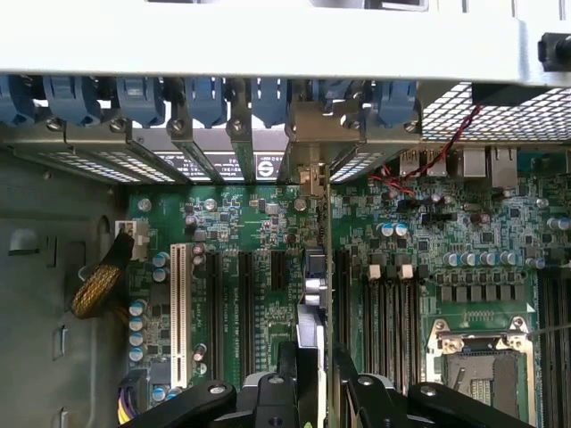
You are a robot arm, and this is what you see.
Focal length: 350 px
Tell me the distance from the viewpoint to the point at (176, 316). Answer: Approx. 21.3 centimetres.
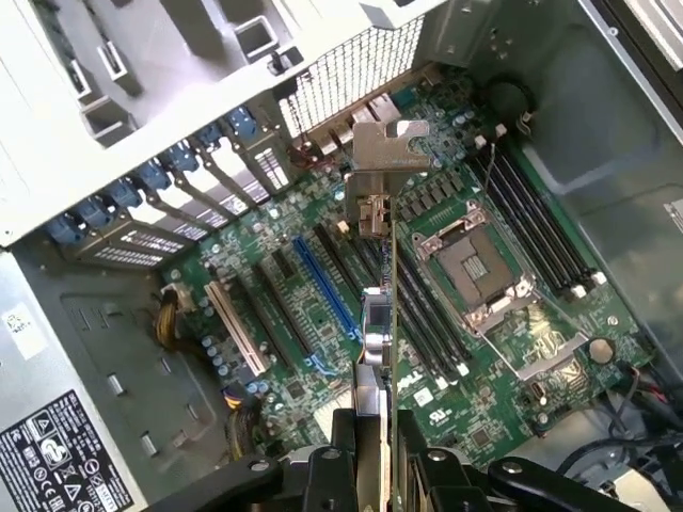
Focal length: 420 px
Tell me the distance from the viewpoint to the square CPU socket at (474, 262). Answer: Approx. 35.6 centimetres.
